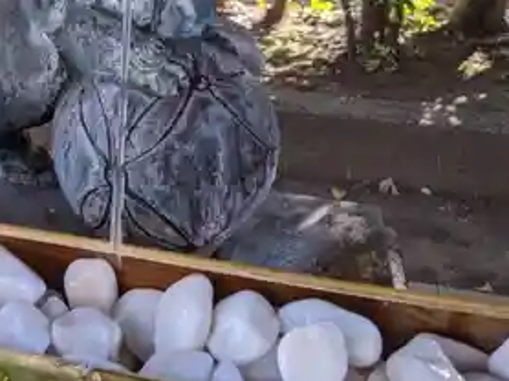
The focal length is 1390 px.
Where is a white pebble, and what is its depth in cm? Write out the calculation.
Location: (345, 321)
Opposite edges: (286, 304), (381, 348)
Apparent size = sqrt((381 - 286)^2 + (348 - 304)^2) = 105 px
Physical size: about 8.6 cm
Distance from the camera = focal length * physical size / apparent size = 1390 * 8.6 / 105 = 113.8 cm
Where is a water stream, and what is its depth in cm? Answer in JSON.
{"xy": [125, 88], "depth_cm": 132.9}
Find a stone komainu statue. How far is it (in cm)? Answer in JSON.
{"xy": [83, 28], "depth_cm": 132.6}
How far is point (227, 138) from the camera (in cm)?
133.2
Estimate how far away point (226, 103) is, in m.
1.33
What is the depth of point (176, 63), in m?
1.31
